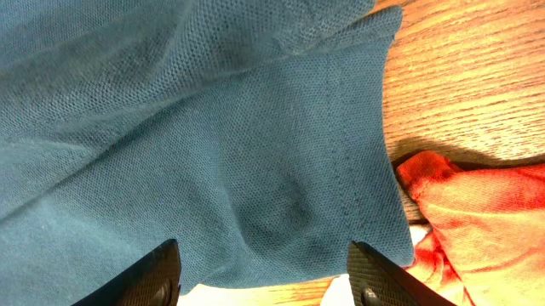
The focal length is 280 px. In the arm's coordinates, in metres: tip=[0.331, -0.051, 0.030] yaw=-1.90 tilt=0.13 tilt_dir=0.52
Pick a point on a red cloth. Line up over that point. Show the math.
Red cloth: at (479, 263)
Spot straight below the gripper: (275, 212)
Gap right in the picture ≈ 0.088 m
Gap up in the picture ≈ -0.019 m
Picture right, in the arm's axes = (cos(yaw), sin(yaw)) = (cos(-1.90), sin(-1.90)) = (-0.323, -0.946)
Picture up, in the arm's axes = (-sin(yaw), cos(yaw)) = (0.946, -0.323)
Move = gap right * picture right + gap up * picture up = 0.088 * (-0.323, -0.946) + (-0.019) * (0.946, -0.323) = (-0.046, -0.077) m
Target = tip + move = (0.331, -0.051) + (-0.046, -0.077) = (0.285, -0.128) m
Length of the move = sqrt((-0.046)^2 + (-0.077)^2) = 0.090 m
Lined up to begin with (within 0.02 m)? 0.090 >= 0.02, so no
